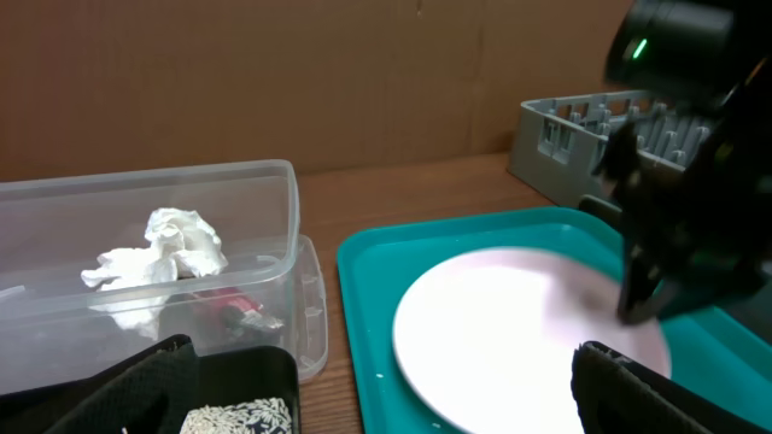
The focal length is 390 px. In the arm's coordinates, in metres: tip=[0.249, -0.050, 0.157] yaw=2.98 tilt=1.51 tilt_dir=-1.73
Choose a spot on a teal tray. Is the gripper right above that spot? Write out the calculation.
Teal tray: at (721, 356)
Going straight down, the gripper lands: below the picture
Gap right in the picture: about 0.256 m
Gap up in the picture: about 0.140 m
Picture right, in the arm's axes = (cos(yaw), sin(yaw)) = (cos(2.98), sin(2.98)) = (-0.987, 0.161)
Picture up, in the arm's axes = (-sin(yaw), cos(yaw)) = (-0.161, -0.987)
Move = gap right * picture right + gap up * picture up = 0.256 * (-0.987, 0.161) + 0.140 * (-0.161, -0.987) = (-0.275, -0.097) m
Goal = tip + move = (0.249, -0.050) + (-0.275, -0.097) = (-0.026, -0.147) m
Length of the move = sqrt((-0.275)^2 + (-0.097)^2) = 0.292 m
Lined up (within 0.02 m)? 0.292 >= 0.02, so no
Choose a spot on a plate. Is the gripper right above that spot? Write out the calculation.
Plate: at (499, 312)
Going straight down, the gripper lands: below the picture
Gap right in the picture: about 0.097 m
Gap up in the picture: about 0.186 m
Picture right, in the arm's axes = (cos(yaw), sin(yaw)) = (cos(2.98), sin(2.98)) = (-0.987, 0.161)
Picture up, in the arm's axes = (-sin(yaw), cos(yaw)) = (-0.161, -0.987)
Move = gap right * picture right + gap up * picture up = 0.097 * (-0.987, 0.161) + 0.186 * (-0.161, -0.987) = (-0.126, -0.168) m
Goal = tip + move = (0.249, -0.050) + (-0.126, -0.168) = (0.123, -0.218) m
Length of the move = sqrt((-0.126)^2 + (-0.168)^2) = 0.210 m
Lined up (within 0.02 m)? 0.210 >= 0.02, so no
